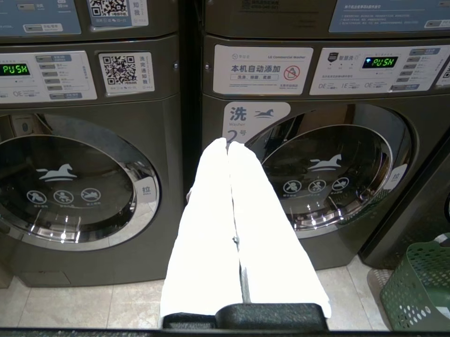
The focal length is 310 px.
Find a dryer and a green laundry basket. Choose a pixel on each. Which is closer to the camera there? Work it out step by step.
Dryer: pixel (341, 103), depth: about 69.7 cm
Green laundry basket: pixel (441, 287), depth: about 125.1 cm
Comparison: 69.7 < 125.1
Closer to the camera: dryer
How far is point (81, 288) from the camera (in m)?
1.25
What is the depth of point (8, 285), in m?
1.24
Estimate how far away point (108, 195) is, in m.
0.89
